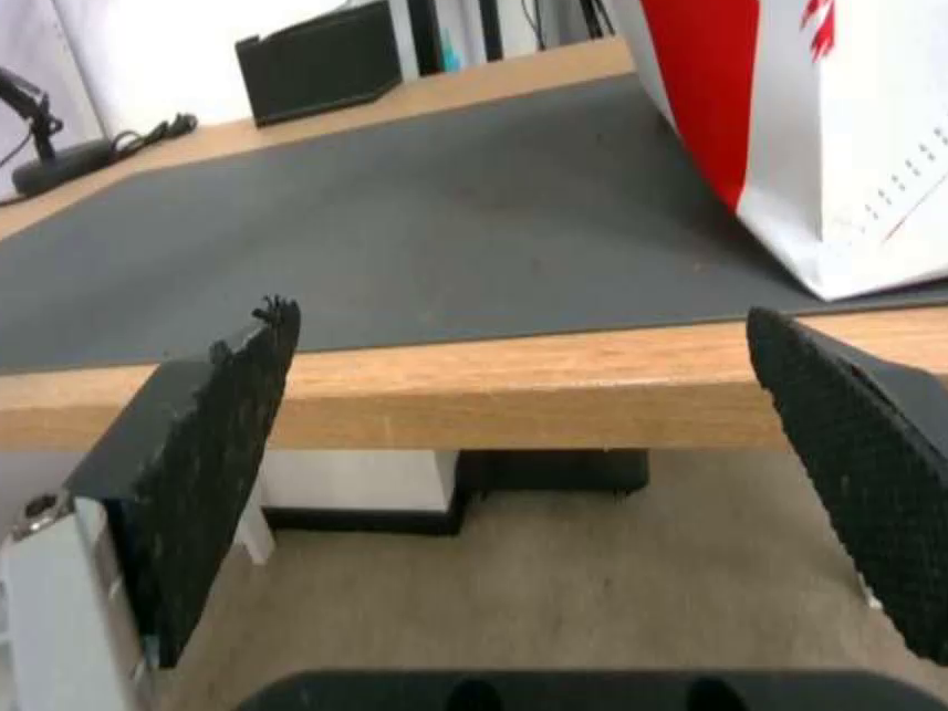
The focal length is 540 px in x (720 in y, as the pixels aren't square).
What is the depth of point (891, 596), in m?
0.082
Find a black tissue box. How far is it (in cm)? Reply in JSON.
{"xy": [334, 61], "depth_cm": 75.8}
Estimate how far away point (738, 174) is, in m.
0.240
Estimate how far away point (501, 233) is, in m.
0.338
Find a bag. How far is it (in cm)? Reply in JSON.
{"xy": [824, 61], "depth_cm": 20.3}
